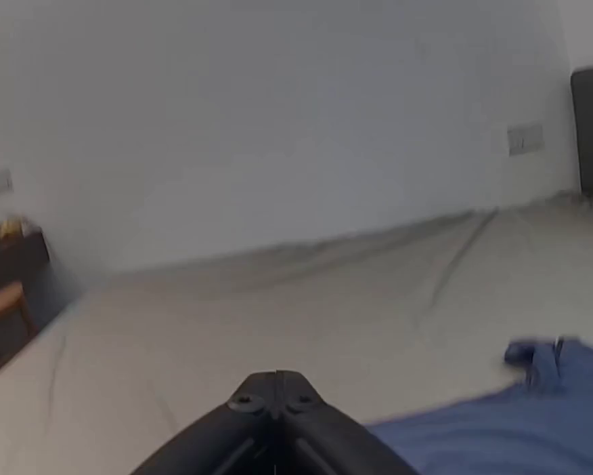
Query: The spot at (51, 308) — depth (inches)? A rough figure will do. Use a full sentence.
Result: In this image, the depth of the spot at (51, 308) is roughly 59 inches.
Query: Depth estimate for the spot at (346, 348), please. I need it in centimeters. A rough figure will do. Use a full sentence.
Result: From the viewpoint of this photo, the spot at (346, 348) is 73 centimeters away.
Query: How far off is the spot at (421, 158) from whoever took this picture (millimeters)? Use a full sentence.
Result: The estimated depth of the spot at (421, 158) from the camera is 1337 millimeters.
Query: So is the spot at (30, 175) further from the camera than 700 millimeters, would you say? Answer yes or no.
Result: Yes
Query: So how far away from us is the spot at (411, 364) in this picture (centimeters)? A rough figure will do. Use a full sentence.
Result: Relative to the camera, the spot at (411, 364) sits at a depth of 64 centimeters.
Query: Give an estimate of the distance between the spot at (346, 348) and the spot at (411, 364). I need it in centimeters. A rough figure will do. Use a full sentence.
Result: A string stretched from the spot at (346, 348) to the spot at (411, 364) would measure 14 centimeters.
